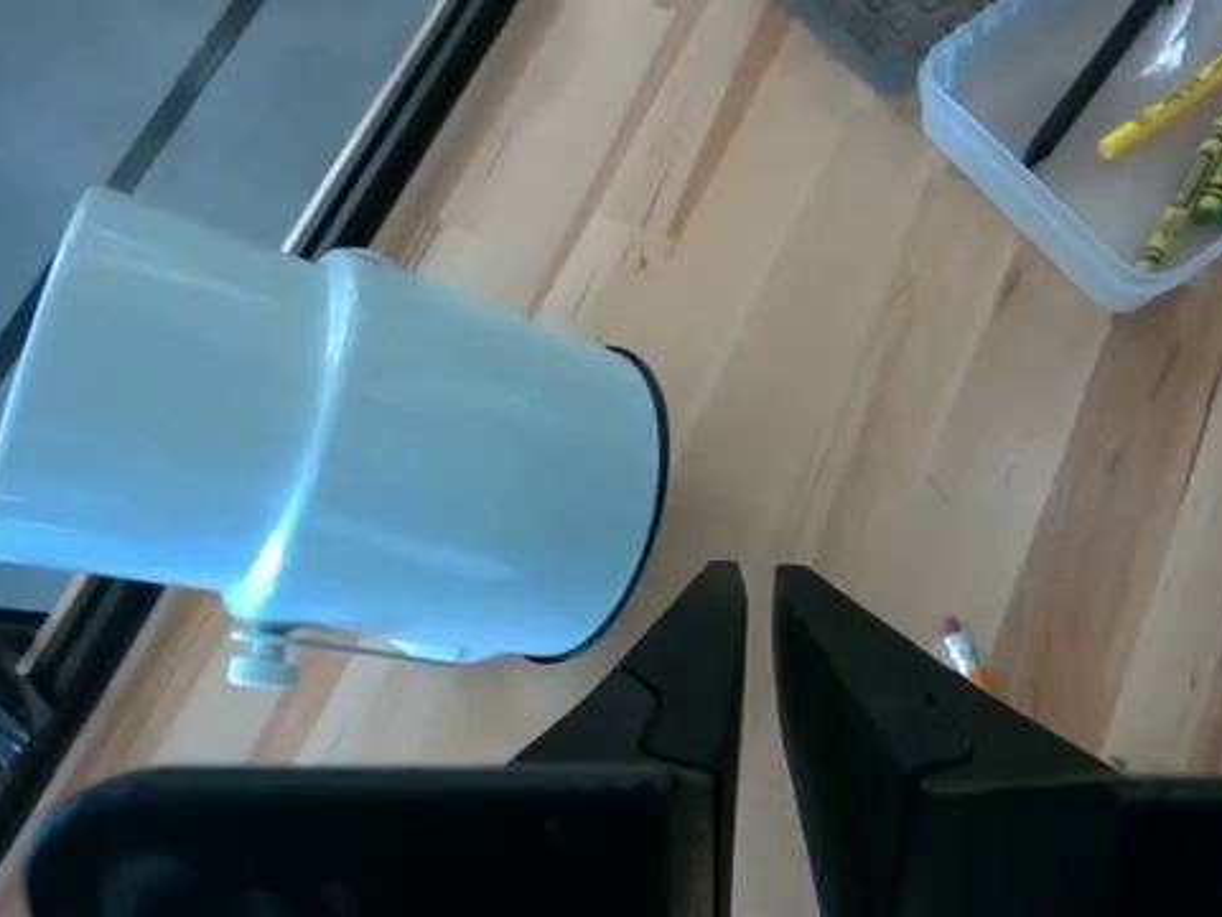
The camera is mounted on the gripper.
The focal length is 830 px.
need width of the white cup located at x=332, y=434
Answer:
Around 0.149 metres
